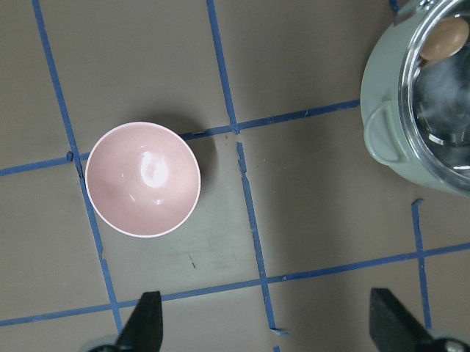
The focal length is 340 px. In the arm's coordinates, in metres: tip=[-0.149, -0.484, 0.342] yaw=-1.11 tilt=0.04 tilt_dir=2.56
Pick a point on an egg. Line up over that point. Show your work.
Egg: at (448, 37)
Spot straight below the gripper: (253, 186)
Gap right in the picture ~ 0.230 m
Gap up in the picture ~ 0.188 m
Picture right, in the arm's axes = (cos(yaw), sin(yaw)) = (cos(-1.11), sin(-1.11)) = (0.445, -0.896)
Picture up, in the arm's axes = (-sin(yaw), cos(yaw)) = (0.896, 0.445)
Move = gap right * picture right + gap up * picture up = 0.230 * (0.445, -0.896) + 0.188 * (0.896, 0.445) = (0.271, -0.122) m
New position = tip + move = (-0.149, -0.484) + (0.271, -0.122) = (0.122, -0.606) m
Length of the move = sqrt(0.271**2 + (-0.122)**2) = 0.297 m
Lined up before moving (within 0.02 m)? 0.297 >= 0.02, so no
